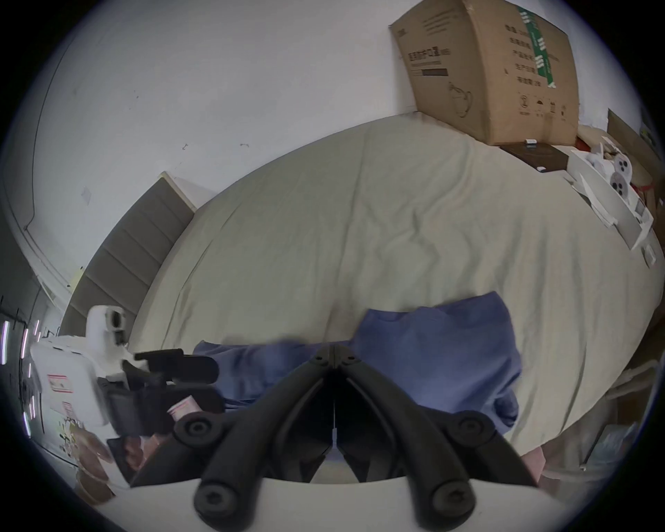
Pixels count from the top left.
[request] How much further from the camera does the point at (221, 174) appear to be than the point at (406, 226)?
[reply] Around 0.698 metres.
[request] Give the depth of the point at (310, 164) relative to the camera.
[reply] Around 0.647 metres.
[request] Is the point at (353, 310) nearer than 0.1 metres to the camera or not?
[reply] No.
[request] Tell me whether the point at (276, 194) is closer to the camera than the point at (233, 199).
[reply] Yes.
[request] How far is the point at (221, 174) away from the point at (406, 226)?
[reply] Around 1.168 metres.
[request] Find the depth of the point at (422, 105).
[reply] Around 0.653 metres.
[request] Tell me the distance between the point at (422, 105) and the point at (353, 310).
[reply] Around 0.989 metres.
